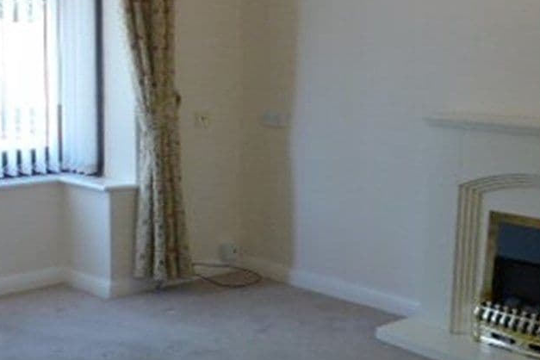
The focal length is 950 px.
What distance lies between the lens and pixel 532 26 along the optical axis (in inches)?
184

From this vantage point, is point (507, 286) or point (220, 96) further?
point (220, 96)

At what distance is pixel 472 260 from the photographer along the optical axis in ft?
15.9

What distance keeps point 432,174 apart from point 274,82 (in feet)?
4.64

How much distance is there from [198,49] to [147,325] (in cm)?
179

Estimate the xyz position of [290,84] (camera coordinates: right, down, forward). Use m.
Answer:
(0.12, -0.58, 5.82)

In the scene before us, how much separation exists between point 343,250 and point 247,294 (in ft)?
2.05

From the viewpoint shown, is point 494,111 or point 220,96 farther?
point 220,96

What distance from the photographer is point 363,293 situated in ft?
18.2

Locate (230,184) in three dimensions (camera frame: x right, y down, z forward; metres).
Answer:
(-0.26, 0.03, 6.16)

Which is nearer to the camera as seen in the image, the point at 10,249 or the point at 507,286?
the point at 507,286

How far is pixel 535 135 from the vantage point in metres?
4.47

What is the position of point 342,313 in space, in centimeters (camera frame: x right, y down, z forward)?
(40, 74, 538)

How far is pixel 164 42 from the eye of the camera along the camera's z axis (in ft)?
18.2

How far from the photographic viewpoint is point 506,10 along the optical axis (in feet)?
15.6

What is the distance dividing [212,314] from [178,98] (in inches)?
52.3

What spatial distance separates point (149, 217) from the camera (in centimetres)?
555

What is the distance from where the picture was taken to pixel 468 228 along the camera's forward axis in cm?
482

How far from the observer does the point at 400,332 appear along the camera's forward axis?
487 centimetres

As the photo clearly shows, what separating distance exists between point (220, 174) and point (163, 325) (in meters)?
1.34

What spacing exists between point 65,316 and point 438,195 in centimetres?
210
